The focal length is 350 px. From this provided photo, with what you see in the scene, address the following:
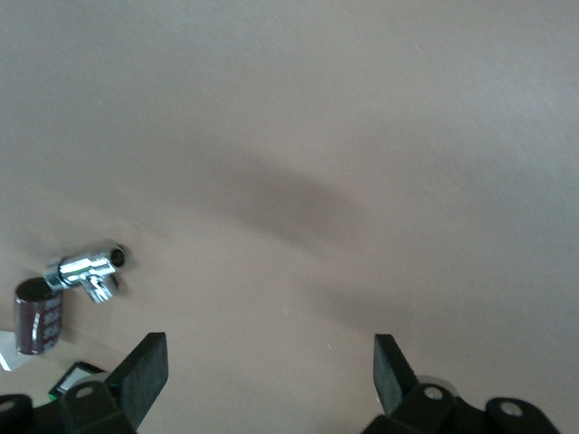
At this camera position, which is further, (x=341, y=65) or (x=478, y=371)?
(x=478, y=371)

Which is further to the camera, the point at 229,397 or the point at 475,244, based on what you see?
the point at 229,397

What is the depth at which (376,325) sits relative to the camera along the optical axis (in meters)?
0.241

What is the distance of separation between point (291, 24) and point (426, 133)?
0.299 feet

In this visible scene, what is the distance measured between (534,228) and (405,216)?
7.0 centimetres

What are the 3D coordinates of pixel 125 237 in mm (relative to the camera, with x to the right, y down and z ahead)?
(-122, 12, 256)

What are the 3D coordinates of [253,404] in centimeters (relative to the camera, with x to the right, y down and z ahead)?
(-3.3, 15.7, 29.7)

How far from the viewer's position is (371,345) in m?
0.249

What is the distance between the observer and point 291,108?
19.7cm

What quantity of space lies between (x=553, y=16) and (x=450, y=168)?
0.079 meters

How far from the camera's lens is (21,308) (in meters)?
0.266

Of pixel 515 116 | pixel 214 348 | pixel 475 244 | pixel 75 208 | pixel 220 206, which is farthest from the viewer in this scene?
pixel 214 348

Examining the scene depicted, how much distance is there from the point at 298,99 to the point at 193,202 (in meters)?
0.097

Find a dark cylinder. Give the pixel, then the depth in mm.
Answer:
(37,317), 271 mm

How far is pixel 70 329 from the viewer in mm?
308

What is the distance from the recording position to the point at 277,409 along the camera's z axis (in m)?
0.294

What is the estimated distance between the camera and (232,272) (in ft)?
0.816

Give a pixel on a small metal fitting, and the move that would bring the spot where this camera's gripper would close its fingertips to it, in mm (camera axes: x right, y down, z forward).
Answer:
(87, 271), offset (-138, -26, 87)

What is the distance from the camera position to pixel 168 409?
0.323m
